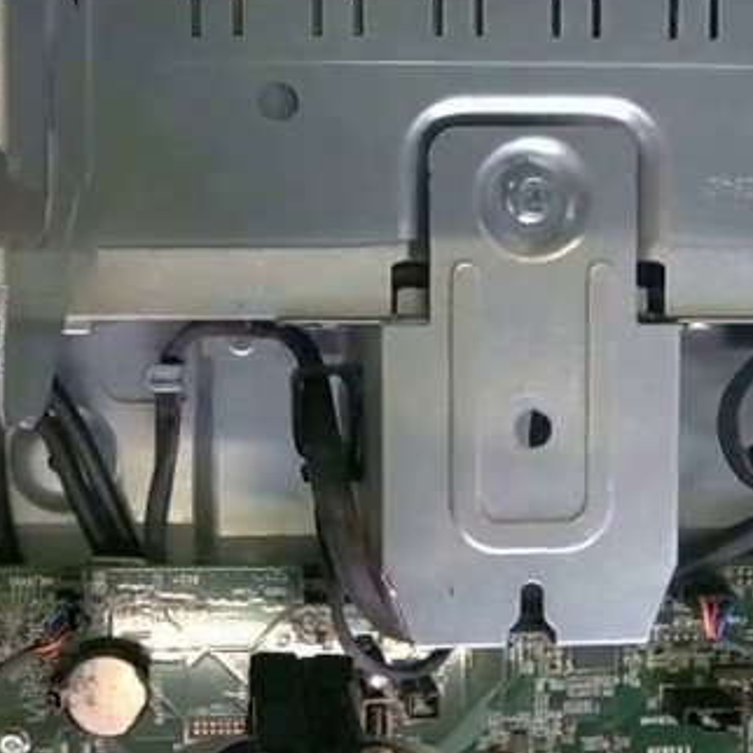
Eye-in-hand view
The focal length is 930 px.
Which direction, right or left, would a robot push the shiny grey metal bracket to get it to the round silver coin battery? Left.
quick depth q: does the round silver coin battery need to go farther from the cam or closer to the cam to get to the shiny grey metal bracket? Closer.
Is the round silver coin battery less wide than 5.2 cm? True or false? True.
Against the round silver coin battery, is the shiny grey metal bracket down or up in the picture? Up.
